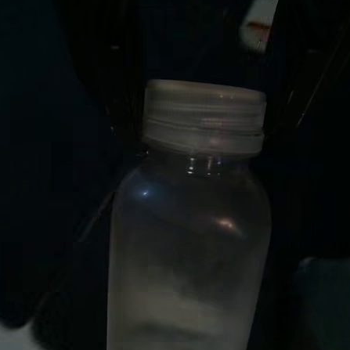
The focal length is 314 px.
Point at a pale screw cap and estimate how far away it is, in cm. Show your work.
Pixel: (204, 117)
Endpoints: (143, 114), (262, 125)
Size in the image = sqrt((262 - 143)**2 + (125 - 114)**2) = 120 px
Physical size ~ 3.3 cm
Distance from the camera = focal length * physical size / size in the image = 314 * 3.3 / 120 = 8.6 cm
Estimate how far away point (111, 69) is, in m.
0.07
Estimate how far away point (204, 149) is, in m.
0.09
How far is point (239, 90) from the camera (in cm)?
8.1
